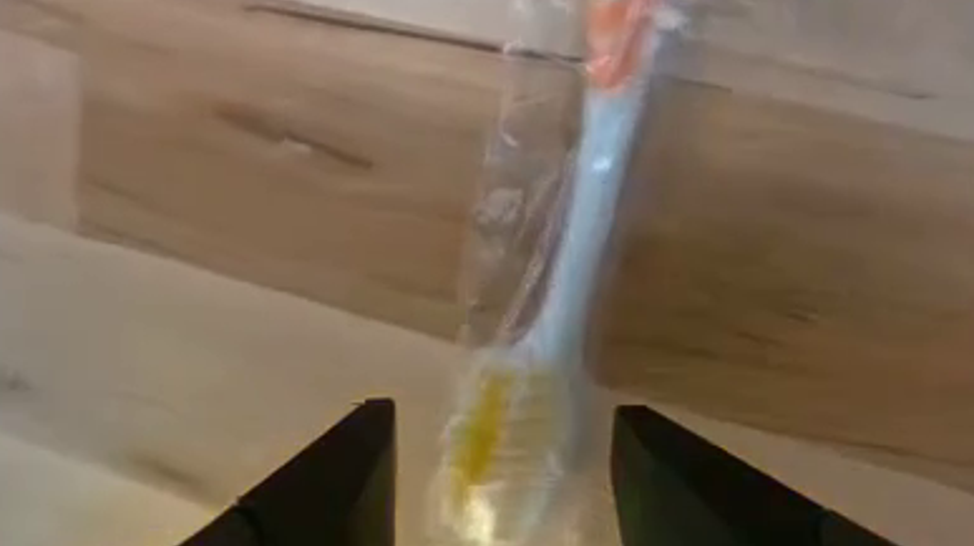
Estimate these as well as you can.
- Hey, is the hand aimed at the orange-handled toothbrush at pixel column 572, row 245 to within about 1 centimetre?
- No
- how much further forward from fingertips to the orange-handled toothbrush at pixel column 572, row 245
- Something like 1.2 centimetres.
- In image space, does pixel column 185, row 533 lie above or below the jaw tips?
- Pixel column 185, row 533 appears below the jaw tips in the image.
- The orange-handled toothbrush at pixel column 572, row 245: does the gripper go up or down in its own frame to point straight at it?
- Go up.
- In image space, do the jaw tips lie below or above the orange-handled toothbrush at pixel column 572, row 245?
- The jaw tips appear below the orange-handled toothbrush at pixel column 572, row 245 in the photo.
